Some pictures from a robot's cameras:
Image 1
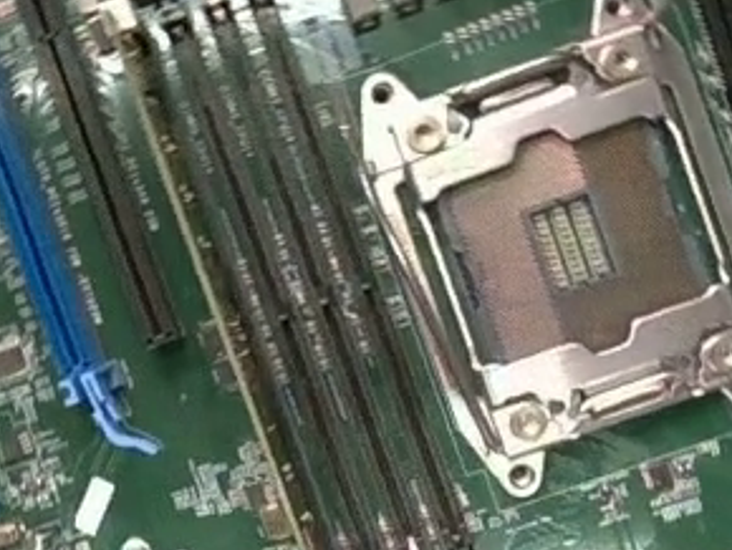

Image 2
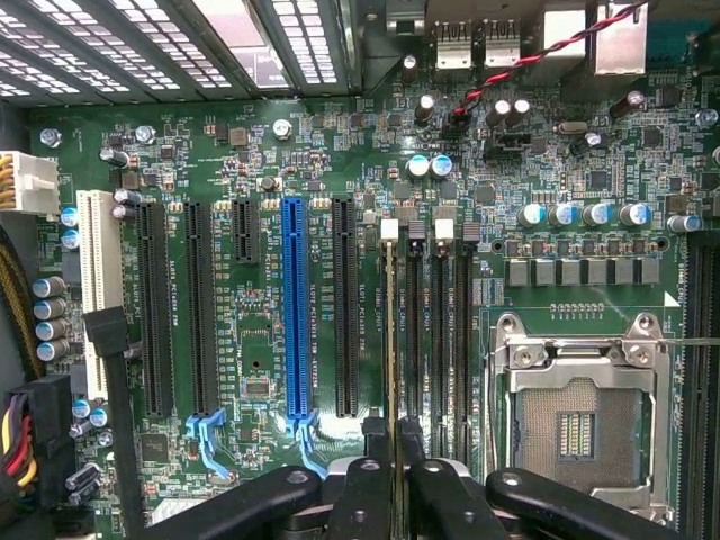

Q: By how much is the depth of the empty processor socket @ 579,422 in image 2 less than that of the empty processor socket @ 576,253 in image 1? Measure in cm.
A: 5.0cm
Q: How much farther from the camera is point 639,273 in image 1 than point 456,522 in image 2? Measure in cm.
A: 15.3cm
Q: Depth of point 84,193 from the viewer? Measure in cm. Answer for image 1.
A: approximately 23.2cm
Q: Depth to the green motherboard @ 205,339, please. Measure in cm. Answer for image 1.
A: approximately 23.3cm
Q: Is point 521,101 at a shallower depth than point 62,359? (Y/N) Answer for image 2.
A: Y
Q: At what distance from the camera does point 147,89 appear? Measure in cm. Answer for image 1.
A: approximately 23.1cm
